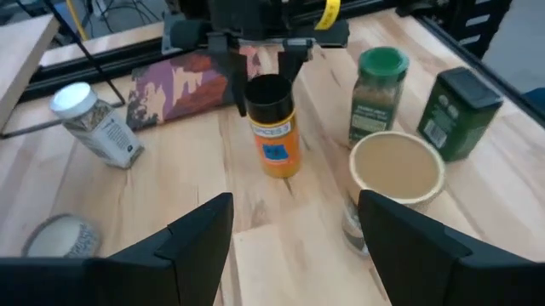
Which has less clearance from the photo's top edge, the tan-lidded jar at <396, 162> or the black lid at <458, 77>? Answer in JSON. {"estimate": "the black lid"}
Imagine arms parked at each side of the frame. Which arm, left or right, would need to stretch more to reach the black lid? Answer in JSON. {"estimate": "left"}
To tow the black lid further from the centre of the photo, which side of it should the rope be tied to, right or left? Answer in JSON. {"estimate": "right"}
